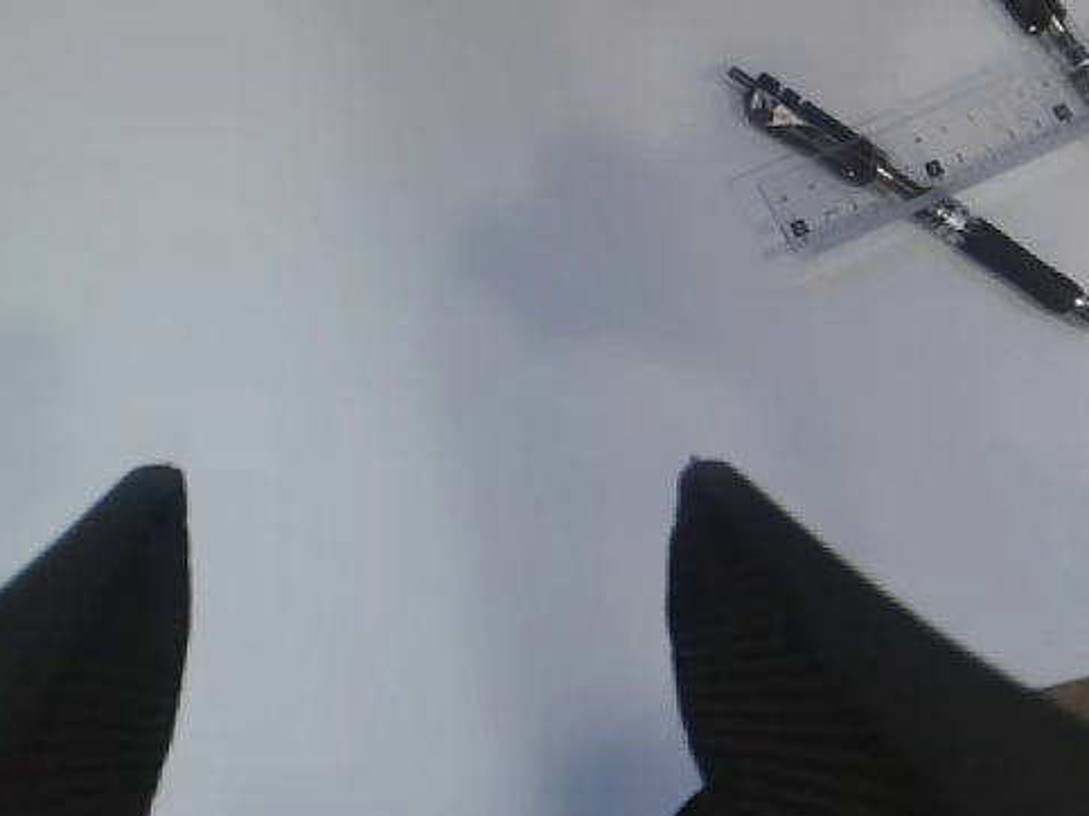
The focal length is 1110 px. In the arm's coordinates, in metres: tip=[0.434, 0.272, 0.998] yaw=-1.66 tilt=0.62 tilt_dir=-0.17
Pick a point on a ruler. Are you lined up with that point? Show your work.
Ruler: pixel (950, 154)
Going straight down, the gripper lands at: (376, 540)
Offset right in the image ≈ 0.191 m
Offset up in the image ≈ 0.128 m
Image right, in the arm's axes = (cos(yaw), sin(yaw)) = (cos(-1.66), sin(-1.66)) = (-0.089, -0.996)
Image up, in the arm's axes = (-sin(yaw), cos(yaw)) = (0.996, -0.089)
Move = offset right × image right + offset up × image up = 0.191 × (-0.089, -0.996) + 0.128 × (0.996, -0.089) = (0.110, -0.202) m
New position = tip + move = (0.434, 0.272) + (0.110, -0.202) = (0.544, 0.070) m
Length of the move = √(0.110² + (-0.202)²) = 0.230 m
Lined up (within 0.02 m)? 0.230 ≥ 0.02, so no
